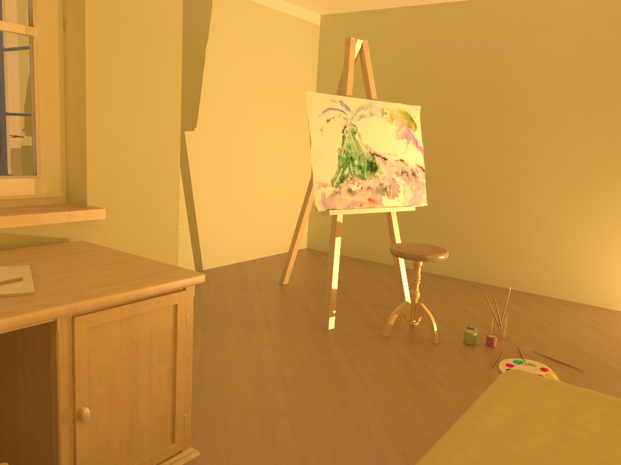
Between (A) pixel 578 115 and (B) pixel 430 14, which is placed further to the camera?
(B) pixel 430 14

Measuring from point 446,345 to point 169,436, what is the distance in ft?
6.40

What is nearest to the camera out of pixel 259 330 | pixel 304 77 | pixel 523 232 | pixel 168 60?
pixel 168 60

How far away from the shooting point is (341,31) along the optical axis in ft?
17.4

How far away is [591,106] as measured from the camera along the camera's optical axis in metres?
4.10

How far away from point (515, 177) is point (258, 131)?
227 centimetres

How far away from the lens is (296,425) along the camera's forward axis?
7.19 ft

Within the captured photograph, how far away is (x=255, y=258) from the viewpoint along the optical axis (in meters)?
5.14

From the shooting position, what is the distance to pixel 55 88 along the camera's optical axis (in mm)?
2051

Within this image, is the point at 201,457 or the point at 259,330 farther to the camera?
the point at 259,330

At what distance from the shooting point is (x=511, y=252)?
4560 mm

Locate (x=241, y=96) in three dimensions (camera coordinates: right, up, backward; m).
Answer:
(-0.60, 1.18, -4.67)

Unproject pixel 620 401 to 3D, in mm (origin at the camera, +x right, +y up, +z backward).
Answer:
(933, -511, -1621)

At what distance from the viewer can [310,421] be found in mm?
2237

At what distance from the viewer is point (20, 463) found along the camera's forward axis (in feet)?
5.13

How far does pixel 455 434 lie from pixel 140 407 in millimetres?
892

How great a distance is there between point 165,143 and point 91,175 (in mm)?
382

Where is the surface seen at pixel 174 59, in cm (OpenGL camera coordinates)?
(-59, 75, -233)

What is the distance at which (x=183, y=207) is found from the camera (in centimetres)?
432

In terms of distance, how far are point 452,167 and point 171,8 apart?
10.3 feet

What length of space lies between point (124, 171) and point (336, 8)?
359cm

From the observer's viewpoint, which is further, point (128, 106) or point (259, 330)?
point (259, 330)

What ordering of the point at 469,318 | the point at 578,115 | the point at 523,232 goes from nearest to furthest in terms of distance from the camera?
the point at 469,318, the point at 578,115, the point at 523,232
